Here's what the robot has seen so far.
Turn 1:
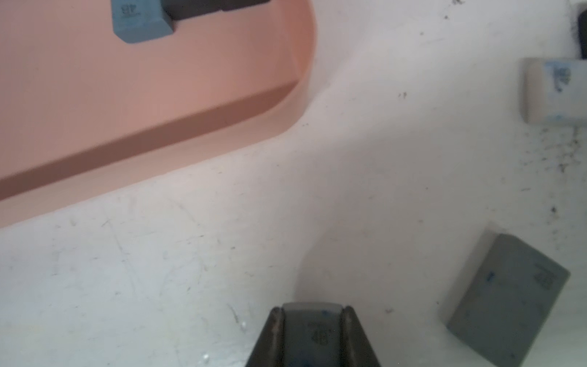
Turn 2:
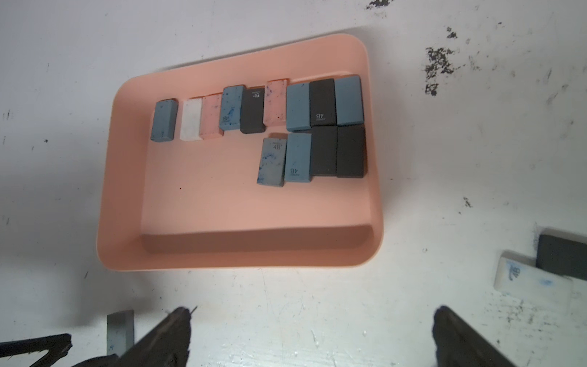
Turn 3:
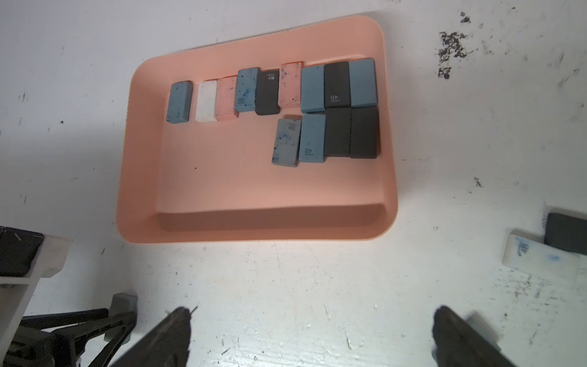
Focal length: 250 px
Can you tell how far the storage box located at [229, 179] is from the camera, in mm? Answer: 274 millimetres.
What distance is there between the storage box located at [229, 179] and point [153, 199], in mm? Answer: 96 millimetres.
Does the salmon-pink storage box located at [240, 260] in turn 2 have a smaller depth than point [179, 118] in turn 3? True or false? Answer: True.
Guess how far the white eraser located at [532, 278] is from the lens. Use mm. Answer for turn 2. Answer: 171 millimetres.
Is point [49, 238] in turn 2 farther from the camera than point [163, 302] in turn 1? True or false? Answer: True.
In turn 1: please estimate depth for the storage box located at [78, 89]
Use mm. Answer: 132 millimetres.
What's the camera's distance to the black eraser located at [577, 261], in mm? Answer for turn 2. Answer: 164 millimetres.
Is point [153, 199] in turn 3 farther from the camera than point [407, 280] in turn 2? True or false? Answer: True.
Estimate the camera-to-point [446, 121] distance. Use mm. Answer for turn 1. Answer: 107 millimetres.
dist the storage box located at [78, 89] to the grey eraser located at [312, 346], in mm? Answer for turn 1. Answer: 157 millimetres.
